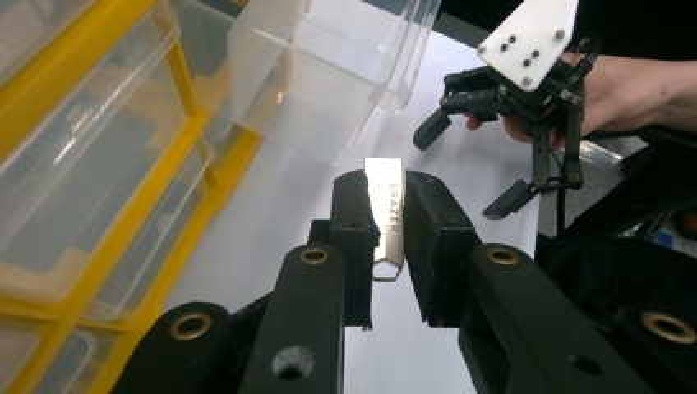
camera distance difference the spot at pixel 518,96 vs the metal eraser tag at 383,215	5.6 inches
